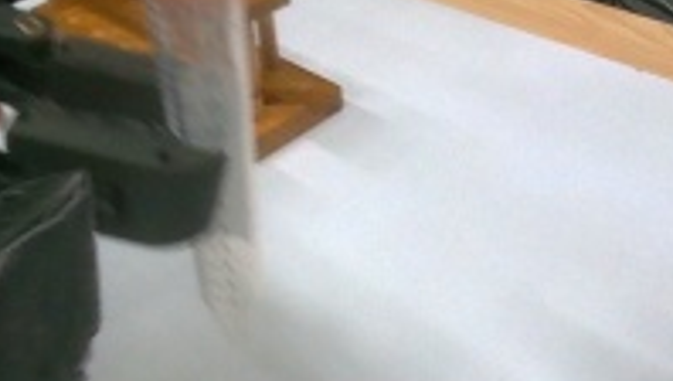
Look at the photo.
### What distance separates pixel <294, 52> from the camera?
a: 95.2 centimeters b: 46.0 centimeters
b

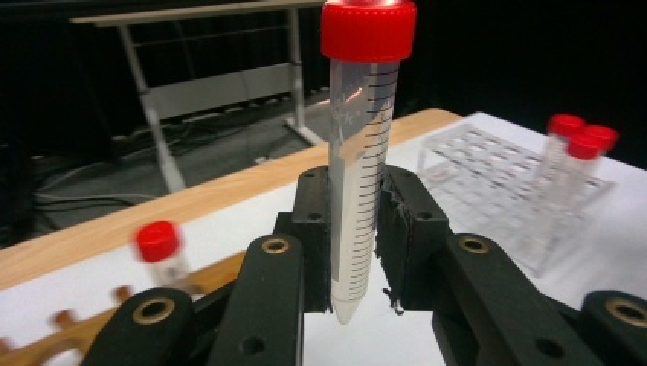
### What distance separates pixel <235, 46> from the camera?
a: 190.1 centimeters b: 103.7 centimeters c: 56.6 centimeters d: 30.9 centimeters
a

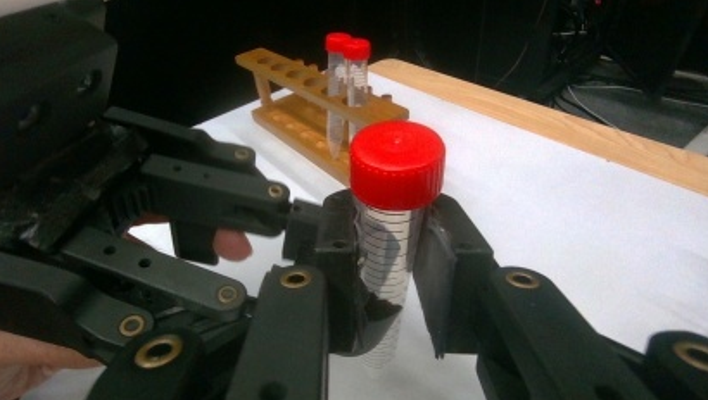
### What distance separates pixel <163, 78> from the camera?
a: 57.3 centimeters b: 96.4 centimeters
b

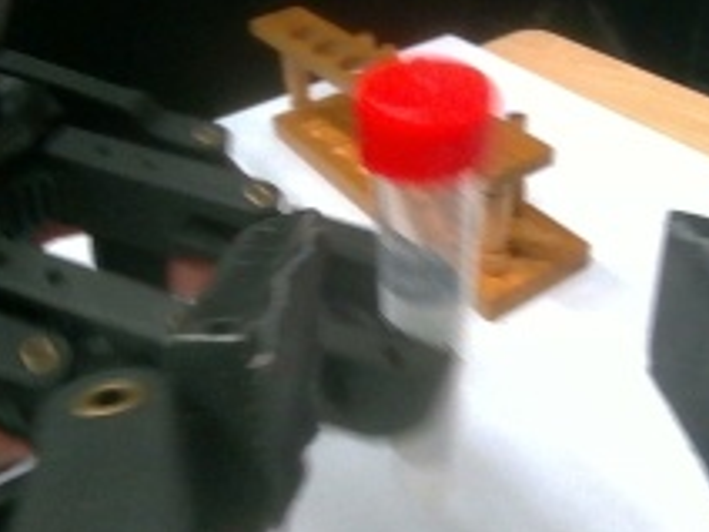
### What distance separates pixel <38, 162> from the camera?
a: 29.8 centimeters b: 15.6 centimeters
b

